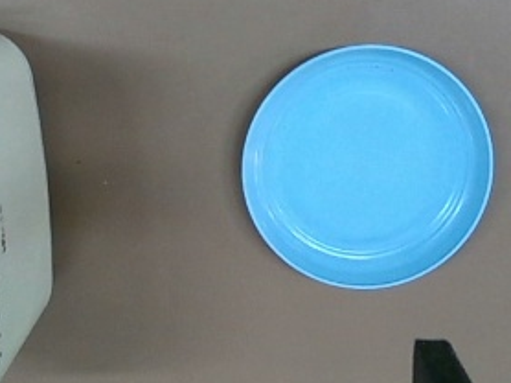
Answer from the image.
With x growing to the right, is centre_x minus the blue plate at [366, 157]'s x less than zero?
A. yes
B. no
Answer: A.
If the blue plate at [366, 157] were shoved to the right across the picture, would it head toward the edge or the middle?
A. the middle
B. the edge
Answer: B.
